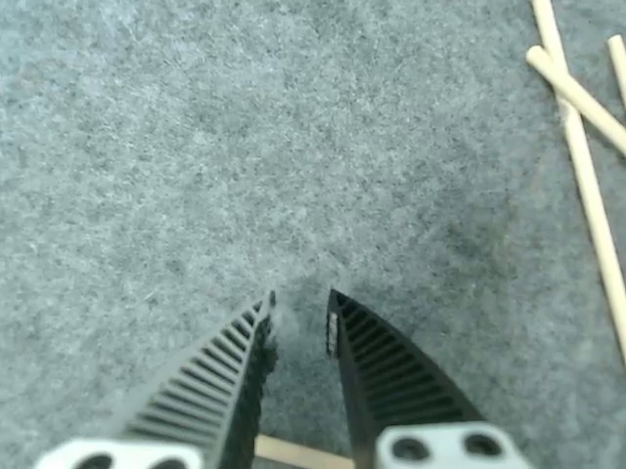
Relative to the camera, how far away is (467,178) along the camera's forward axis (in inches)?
6.08

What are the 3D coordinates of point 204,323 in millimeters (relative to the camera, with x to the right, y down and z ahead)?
(-33, 27, 137)

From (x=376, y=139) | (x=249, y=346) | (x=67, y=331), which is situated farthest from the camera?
(x=376, y=139)

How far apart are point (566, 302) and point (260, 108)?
125 millimetres

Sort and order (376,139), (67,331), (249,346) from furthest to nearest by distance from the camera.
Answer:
(376,139) → (67,331) → (249,346)

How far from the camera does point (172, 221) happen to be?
0.455ft

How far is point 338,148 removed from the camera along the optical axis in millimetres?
149

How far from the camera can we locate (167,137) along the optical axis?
14.1cm

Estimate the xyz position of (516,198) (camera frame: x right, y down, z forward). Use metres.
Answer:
(0.073, -0.013, 0.157)

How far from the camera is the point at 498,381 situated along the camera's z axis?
0.490 ft

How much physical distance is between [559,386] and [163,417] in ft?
0.44

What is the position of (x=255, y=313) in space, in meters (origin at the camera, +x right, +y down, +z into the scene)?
(-0.014, 0.020, 0.115)

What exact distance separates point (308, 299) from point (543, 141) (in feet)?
0.34

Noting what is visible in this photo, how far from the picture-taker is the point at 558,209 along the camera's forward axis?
0.16m

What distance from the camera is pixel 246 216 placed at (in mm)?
142

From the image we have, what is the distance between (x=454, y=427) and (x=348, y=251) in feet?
0.24

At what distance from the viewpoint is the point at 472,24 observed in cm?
16.0

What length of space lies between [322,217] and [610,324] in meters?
0.11

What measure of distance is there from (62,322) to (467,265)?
0.425ft

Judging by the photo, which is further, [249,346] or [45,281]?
[45,281]

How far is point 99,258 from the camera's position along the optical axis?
13.4 cm

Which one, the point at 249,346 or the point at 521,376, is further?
the point at 521,376

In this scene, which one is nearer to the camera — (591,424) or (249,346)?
(249,346)
